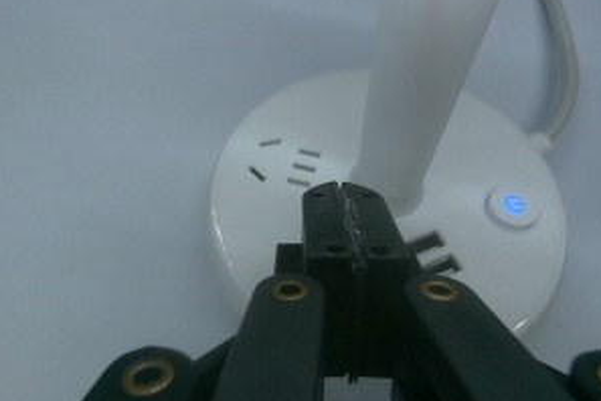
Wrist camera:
Give me the range from the camera to the blue-lit power button. No need to be exact.
14 cm.
is the blue-lit power button thinner than 3 cm across
Write 1 for yes and 0 for no.
1
